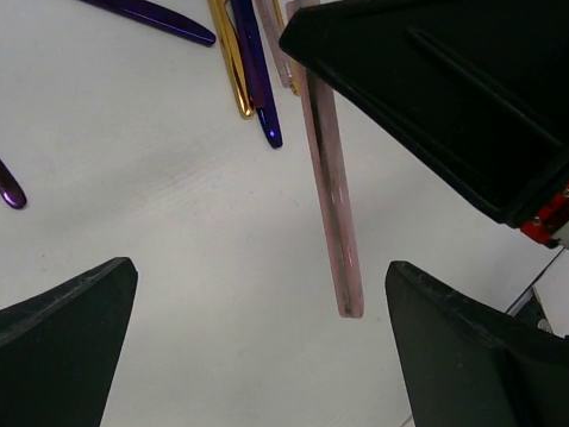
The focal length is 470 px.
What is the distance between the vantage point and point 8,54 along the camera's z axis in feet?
0.930

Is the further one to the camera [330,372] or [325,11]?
[330,372]

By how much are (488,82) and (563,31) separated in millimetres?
19

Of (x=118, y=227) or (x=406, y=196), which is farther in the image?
(x=406, y=196)

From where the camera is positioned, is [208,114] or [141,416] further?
[208,114]

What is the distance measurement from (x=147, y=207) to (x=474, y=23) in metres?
0.251

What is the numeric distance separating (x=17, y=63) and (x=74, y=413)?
0.840 feet

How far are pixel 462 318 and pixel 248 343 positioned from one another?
268 mm

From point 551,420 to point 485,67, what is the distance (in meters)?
0.087

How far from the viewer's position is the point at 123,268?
0.463ft

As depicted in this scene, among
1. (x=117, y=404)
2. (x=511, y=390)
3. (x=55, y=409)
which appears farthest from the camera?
(x=117, y=404)

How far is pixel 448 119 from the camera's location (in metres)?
0.123

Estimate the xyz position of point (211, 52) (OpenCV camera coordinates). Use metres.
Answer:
(-0.057, -0.126, 0.363)

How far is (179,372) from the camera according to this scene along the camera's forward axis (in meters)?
0.312

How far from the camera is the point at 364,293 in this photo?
1.352 feet

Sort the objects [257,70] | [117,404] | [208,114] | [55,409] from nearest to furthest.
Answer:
[55,409] → [117,404] → [208,114] → [257,70]

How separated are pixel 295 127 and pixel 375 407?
0.250 m

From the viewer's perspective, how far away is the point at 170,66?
343 mm

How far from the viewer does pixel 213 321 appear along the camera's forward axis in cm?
33.2

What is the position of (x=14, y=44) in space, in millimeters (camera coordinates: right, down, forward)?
(-169, -106, 286)

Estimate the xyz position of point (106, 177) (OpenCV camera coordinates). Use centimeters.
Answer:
(-11.8, -2.4, 30.5)

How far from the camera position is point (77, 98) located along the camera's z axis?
0.303 metres

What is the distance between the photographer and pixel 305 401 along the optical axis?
1.188 feet
